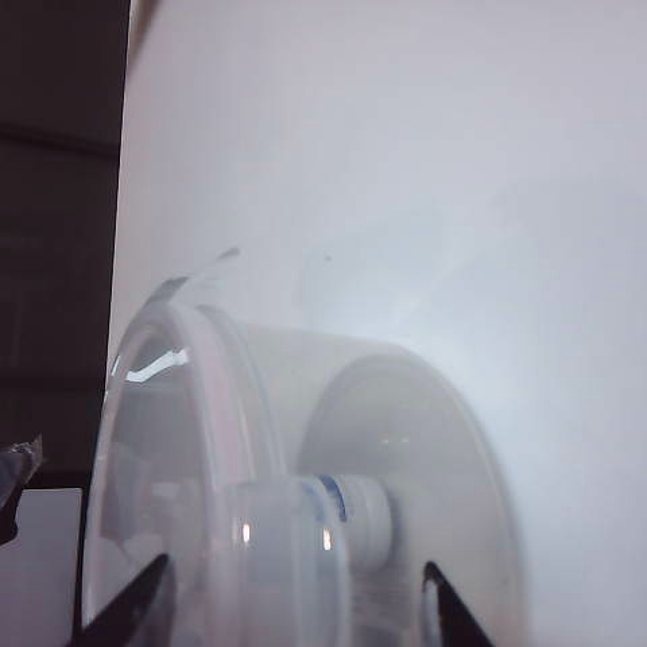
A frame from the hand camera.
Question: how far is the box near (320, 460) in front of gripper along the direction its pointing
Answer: 128 mm

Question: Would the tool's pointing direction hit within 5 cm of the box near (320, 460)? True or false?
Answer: false

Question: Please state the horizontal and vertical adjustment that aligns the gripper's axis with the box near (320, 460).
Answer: 8 mm to the left, 104 mm down

